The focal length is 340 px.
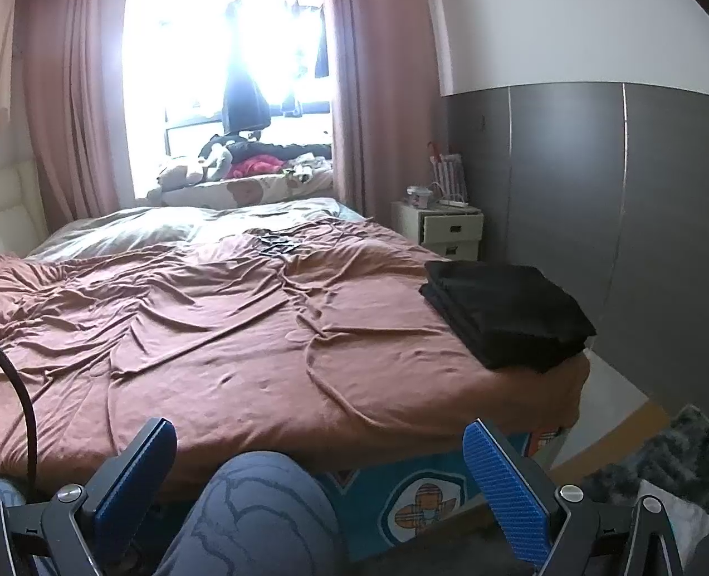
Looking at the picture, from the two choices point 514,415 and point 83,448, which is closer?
point 83,448

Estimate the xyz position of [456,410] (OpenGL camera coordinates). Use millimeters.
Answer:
(137, -156, -422)

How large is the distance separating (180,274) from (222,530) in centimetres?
70.7

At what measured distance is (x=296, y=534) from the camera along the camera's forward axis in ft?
0.710

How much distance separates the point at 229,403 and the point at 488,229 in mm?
1826

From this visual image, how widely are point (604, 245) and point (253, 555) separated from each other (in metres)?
1.581

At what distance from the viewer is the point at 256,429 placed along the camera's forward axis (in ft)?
1.185

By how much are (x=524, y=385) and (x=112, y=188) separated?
88.76 inches

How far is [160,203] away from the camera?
1.855 meters

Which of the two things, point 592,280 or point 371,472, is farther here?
point 592,280

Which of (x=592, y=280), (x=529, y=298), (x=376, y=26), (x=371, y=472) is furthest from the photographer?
(x=376, y=26)

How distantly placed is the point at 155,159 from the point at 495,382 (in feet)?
7.947

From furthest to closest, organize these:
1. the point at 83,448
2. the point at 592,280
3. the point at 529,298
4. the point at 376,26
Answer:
the point at 376,26, the point at 592,280, the point at 529,298, the point at 83,448

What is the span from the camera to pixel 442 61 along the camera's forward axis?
1.849 m

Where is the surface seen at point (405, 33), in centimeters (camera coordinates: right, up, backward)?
(39.1, 174.1, -189.3)

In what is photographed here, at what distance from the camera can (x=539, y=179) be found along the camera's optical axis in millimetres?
1464

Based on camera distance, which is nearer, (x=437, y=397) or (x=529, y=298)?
(x=437, y=397)

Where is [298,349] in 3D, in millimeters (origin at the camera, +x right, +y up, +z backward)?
(-86, -94, -522)

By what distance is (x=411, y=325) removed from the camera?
600 mm

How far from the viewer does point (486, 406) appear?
0.437 m

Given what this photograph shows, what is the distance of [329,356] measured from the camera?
50.5cm

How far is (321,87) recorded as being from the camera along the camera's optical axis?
205.3 cm

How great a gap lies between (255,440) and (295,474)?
89 mm
